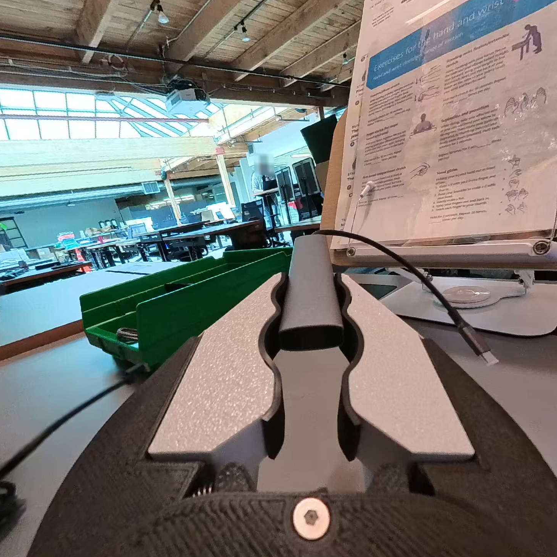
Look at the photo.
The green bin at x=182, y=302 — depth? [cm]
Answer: Roughly 39.8 cm.
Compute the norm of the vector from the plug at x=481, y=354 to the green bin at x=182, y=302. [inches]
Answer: Best guess: 13.3 in.
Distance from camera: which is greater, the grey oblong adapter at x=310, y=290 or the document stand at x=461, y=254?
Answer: The document stand is farther.
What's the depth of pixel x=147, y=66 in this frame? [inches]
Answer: Somewhere near 214.5 in.
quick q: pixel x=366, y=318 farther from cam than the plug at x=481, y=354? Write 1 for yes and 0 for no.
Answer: 0
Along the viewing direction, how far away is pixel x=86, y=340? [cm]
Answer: Estimated at 64.5 cm.
